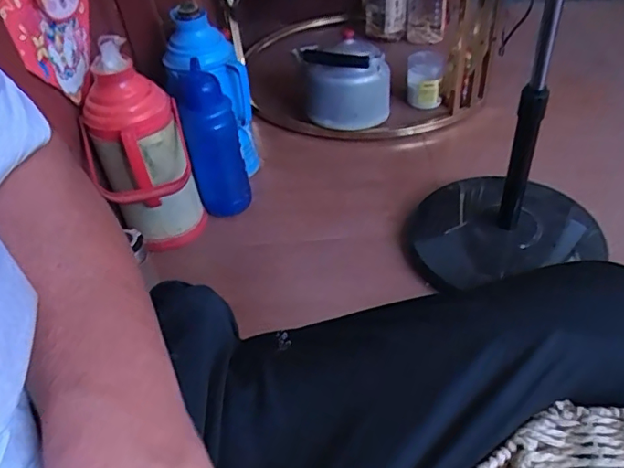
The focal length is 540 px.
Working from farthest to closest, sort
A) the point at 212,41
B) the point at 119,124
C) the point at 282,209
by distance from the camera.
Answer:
the point at 282,209, the point at 212,41, the point at 119,124

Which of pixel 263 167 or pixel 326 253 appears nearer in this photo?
pixel 326 253

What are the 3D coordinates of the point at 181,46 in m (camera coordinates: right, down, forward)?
(-0.254, -0.367, 1.071)

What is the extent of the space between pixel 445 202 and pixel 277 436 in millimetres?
924

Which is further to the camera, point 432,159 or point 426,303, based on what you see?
point 432,159

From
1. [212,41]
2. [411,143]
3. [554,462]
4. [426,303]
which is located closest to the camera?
[554,462]

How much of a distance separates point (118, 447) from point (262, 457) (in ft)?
0.39

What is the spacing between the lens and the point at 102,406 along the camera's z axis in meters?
0.23

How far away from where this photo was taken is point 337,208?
118.0cm

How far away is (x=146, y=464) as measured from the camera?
213 millimetres

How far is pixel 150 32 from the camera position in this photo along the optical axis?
45.89 inches

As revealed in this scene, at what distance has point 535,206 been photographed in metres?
1.04

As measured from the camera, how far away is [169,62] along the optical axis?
109.6 centimetres

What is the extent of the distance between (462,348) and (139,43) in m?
1.08

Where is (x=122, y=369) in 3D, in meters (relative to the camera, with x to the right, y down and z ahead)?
(-0.083, 0.060, 0.244)

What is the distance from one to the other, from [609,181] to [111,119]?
1.14 metres

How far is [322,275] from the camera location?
1114 millimetres

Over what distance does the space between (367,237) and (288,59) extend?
24.83 inches

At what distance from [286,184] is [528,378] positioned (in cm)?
100.6

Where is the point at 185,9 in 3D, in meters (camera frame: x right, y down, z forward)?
(-0.241, -0.429, 1.046)

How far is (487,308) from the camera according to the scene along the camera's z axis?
0.32m

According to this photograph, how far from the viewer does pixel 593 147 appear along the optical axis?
128.9 centimetres

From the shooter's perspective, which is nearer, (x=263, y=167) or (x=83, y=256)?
(x=83, y=256)
